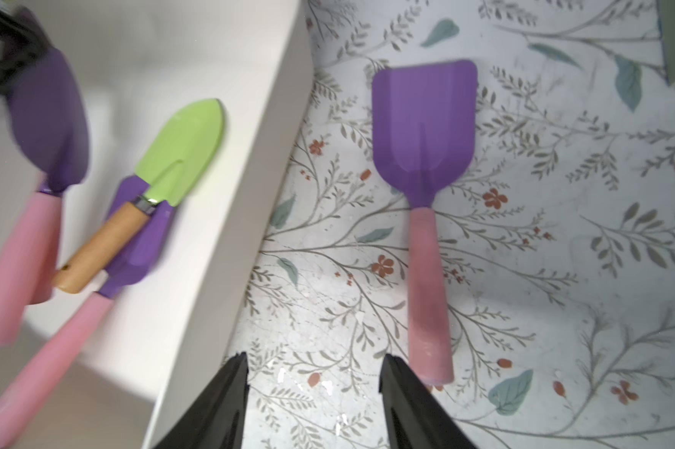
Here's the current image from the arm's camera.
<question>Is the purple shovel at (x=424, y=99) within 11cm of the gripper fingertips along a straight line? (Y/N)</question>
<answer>N</answer>
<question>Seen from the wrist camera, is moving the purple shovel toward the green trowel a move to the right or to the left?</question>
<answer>left</answer>
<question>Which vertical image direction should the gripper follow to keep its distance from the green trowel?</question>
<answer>down</answer>
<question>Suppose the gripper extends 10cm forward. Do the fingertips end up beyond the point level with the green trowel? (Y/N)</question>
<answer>N</answer>
